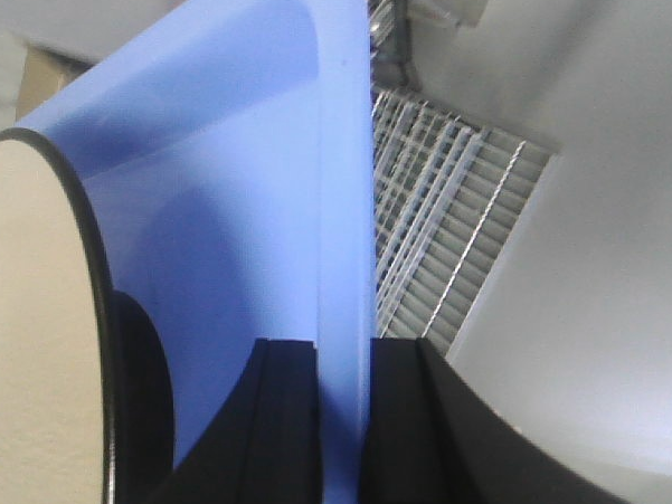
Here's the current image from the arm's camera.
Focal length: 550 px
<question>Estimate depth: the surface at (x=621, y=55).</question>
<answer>The depth is 104 centimetres.</answer>
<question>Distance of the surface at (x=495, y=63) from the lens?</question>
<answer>122 centimetres.</answer>
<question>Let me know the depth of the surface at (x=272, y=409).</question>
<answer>It's about 9 centimetres away.</answer>
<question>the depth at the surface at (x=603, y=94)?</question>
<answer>I'd estimate 106 centimetres.</answer>
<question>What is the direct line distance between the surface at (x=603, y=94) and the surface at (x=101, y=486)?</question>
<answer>About 115 centimetres apart.</answer>
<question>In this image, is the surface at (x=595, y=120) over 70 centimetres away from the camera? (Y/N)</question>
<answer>Y</answer>
